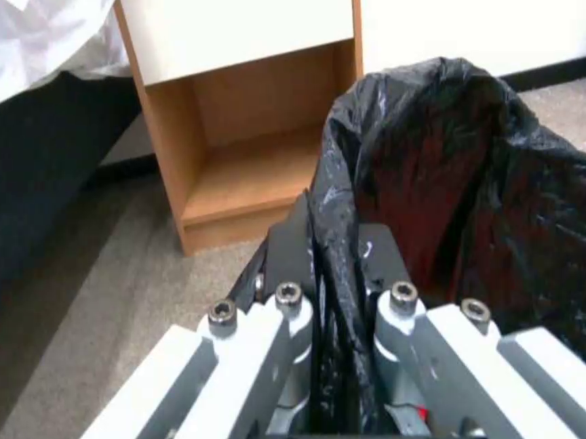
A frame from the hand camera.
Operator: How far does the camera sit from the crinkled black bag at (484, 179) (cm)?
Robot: The crinkled black bag at (484, 179) appears at a camera distance of 19.5 centimeters.
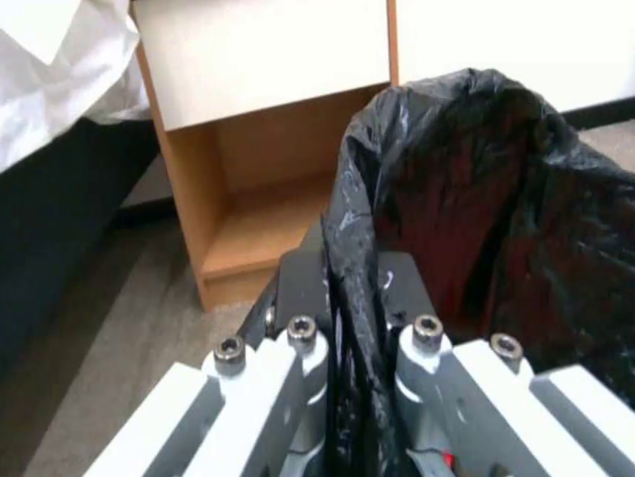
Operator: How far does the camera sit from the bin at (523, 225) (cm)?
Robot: The bin at (523, 225) appears at a camera distance of 20.6 centimeters.
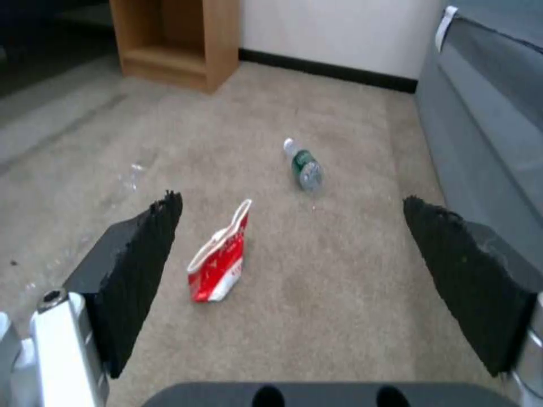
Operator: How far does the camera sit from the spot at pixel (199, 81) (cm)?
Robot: The spot at pixel (199, 81) appears at a camera distance of 108.4 centimeters.
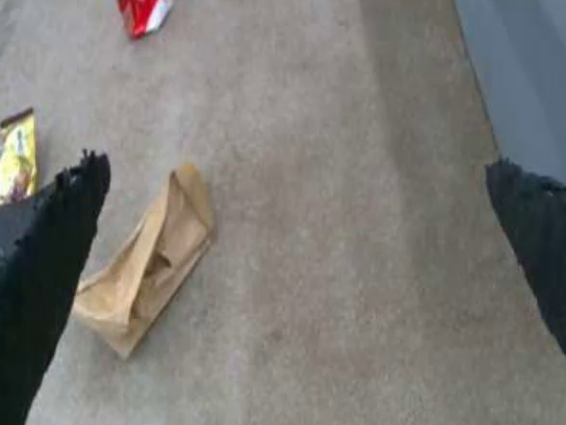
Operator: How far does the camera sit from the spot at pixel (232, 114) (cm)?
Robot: The spot at pixel (232, 114) appears at a camera distance of 62.5 centimeters.
